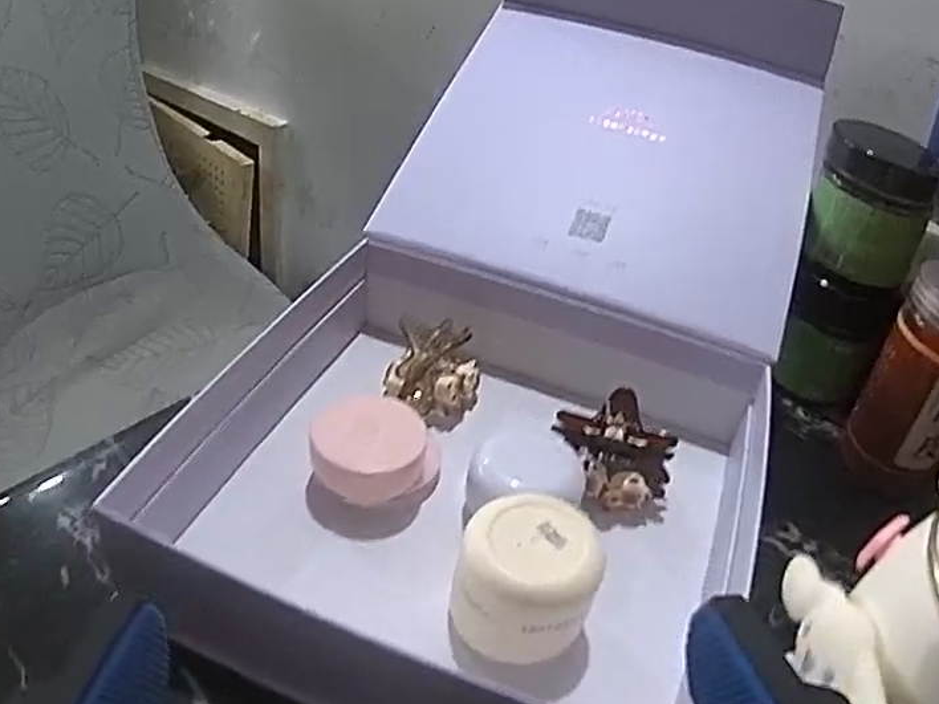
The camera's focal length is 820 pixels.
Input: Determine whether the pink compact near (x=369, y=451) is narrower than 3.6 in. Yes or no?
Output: Yes
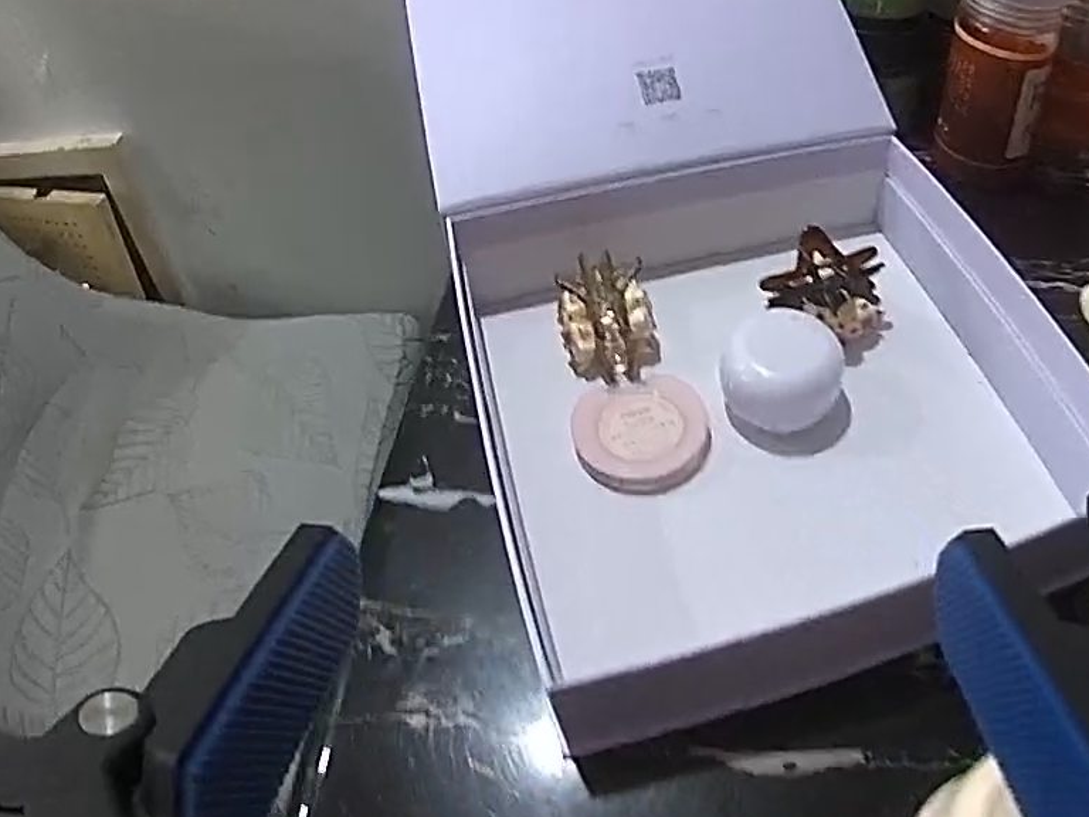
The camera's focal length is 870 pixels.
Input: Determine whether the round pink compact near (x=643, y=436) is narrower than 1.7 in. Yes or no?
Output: No
